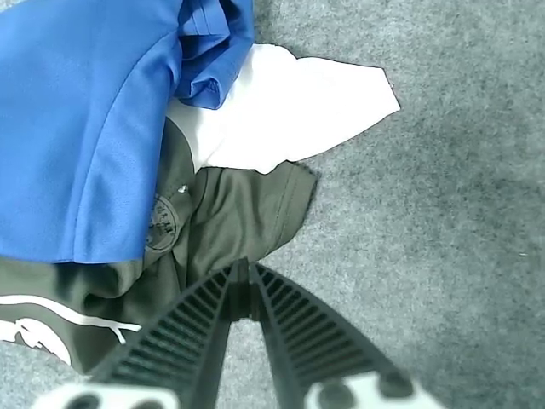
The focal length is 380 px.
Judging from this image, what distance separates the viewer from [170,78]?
0.704 ft

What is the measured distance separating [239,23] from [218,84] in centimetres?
5.2

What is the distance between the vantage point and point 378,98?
0.839 feet

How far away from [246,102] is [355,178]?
0.291ft

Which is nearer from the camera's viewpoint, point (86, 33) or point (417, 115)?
point (86, 33)

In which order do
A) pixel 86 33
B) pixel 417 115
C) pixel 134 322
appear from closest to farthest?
pixel 86 33 < pixel 134 322 < pixel 417 115

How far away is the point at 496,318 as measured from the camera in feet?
0.81

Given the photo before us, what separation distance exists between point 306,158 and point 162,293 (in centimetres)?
12.9

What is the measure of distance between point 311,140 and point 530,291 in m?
0.17

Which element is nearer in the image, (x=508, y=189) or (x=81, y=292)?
(x=81, y=292)

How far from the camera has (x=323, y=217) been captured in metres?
0.26

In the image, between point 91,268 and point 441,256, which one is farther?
point 441,256

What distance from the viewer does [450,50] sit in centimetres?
25.4

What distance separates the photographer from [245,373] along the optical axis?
0.889 feet

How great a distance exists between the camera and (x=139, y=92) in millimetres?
202

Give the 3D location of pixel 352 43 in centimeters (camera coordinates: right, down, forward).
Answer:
(5.5, -11.0, 26.4)

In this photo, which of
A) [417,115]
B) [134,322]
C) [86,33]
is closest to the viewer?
[86,33]

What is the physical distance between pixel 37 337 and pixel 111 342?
3.9cm

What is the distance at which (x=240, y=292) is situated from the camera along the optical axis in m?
0.12

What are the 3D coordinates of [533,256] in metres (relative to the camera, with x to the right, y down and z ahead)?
(0.166, 0.033, 0.244)

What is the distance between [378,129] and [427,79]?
0.04 metres

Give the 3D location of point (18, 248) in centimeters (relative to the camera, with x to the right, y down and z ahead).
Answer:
(-12.5, 2.1, 19.0)

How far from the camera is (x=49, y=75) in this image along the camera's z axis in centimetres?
19.4
